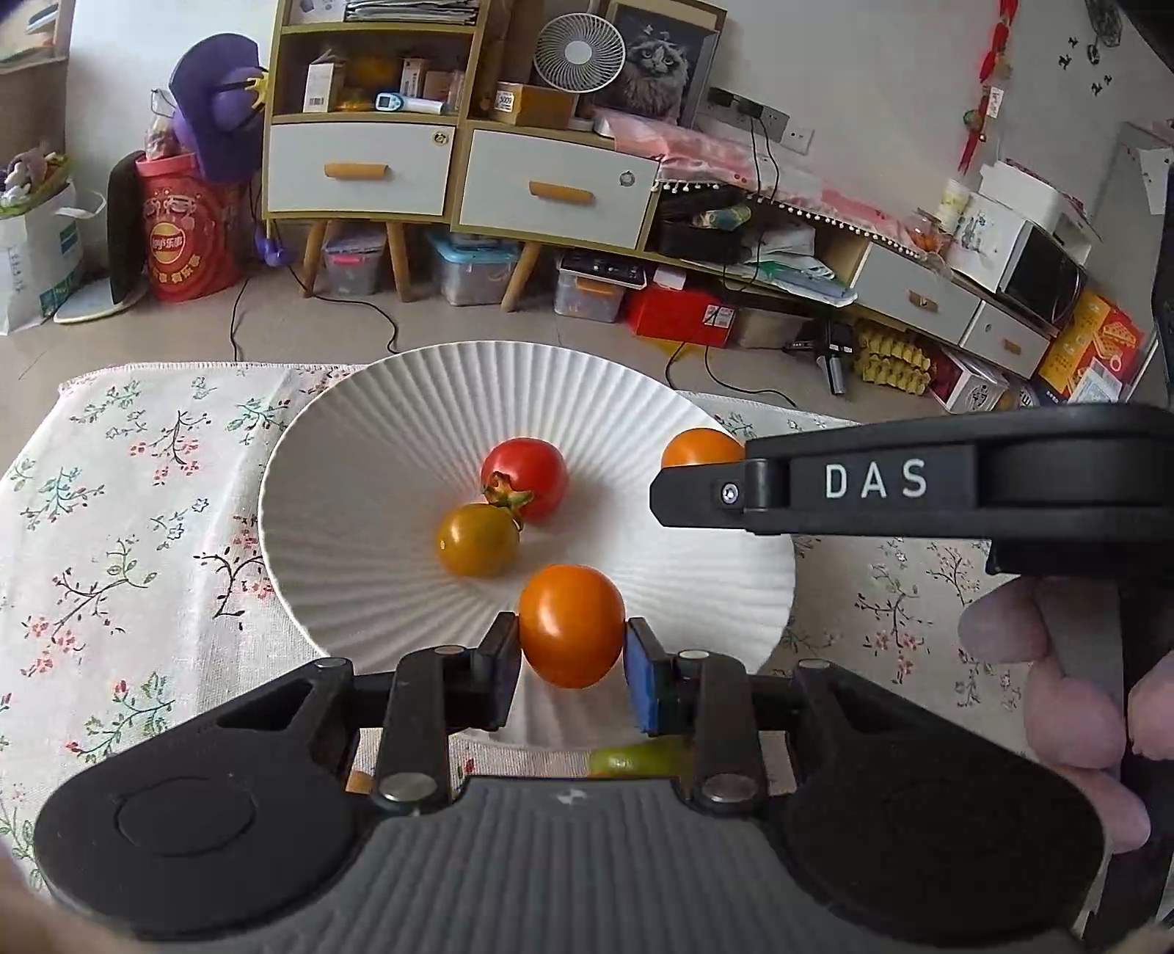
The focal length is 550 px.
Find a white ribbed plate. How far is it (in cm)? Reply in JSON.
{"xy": [368, 468], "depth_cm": 21.4}
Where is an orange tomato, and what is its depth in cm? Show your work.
Location: (569, 607)
Opposite edges: (571, 566), (571, 687)
Size in the image = 687 − 566 = 121 px
Physical size ≈ 3.3 cm
Distance from the camera = focal length × physical size ÷ size in the image = 550 × 3.3 ÷ 121 = 15.0 cm
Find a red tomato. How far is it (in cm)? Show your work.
Location: (523, 472)
Opposite edges: (489, 454), (562, 499)
Size in the image = √((562 − 489)² + (499 − 454)²) = 86 px
Physical size ≈ 3.5 cm
Distance from the camera = focal length × physical size ÷ size in the image = 550 × 3.5 ÷ 86 = 22.4 cm
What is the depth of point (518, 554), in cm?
22.4
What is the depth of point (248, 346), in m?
0.848
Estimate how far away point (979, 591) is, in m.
0.281
